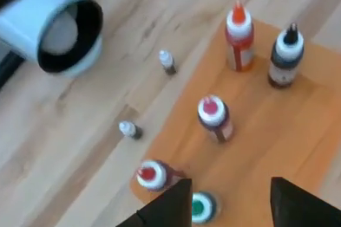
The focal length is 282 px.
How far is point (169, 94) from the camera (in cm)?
41.1
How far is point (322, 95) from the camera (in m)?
0.38
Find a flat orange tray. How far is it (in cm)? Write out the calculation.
Location: (309, 132)
Endpoints: (176, 101), (325, 173)
Apparent size = √((325 − 176)² + (173 − 101)²) = 165 px
Actual size ≈ 22.3 cm
Depth = focal length × actual size / apparent size = 282 × 22.3 / 165 = 38.1 cm
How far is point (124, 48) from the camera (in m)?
0.44
